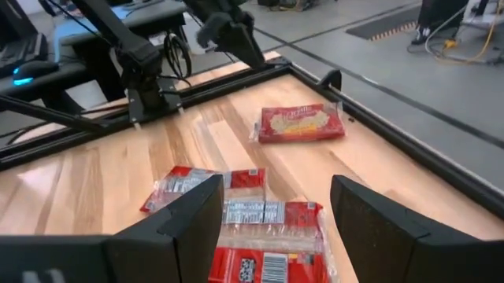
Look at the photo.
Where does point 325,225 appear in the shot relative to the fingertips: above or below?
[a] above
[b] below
b

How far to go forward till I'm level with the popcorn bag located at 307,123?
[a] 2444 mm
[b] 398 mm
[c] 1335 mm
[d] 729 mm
b

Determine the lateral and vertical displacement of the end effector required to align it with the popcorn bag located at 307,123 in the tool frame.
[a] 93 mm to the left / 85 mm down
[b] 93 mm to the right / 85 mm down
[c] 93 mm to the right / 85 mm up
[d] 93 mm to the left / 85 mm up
b

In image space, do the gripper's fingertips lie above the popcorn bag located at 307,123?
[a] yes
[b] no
b

